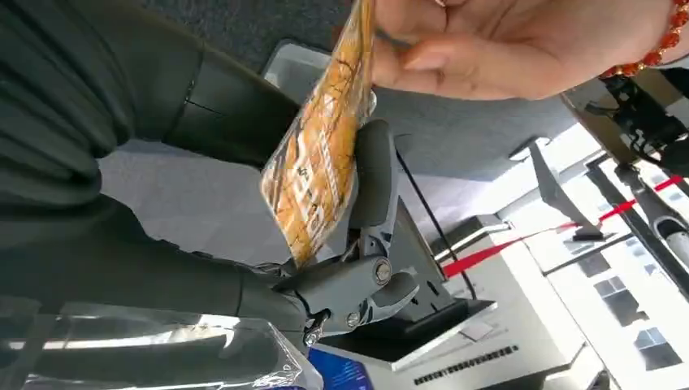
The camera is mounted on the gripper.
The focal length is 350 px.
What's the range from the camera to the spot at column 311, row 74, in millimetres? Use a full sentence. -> The camera is separated from the spot at column 311, row 74 by 1308 millimetres.
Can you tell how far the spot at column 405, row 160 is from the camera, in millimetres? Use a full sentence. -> The camera sees the spot at column 405, row 160 at a depth of 2524 millimetres.
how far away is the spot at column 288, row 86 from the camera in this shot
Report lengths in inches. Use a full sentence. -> The distance from the camera to the spot at column 288, row 86 is 49.8 inches.
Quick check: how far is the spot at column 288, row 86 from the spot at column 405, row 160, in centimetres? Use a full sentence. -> In the real scene, the spot at column 288, row 86 and the spot at column 405, row 160 are separated by 141.9 centimetres, point to point.
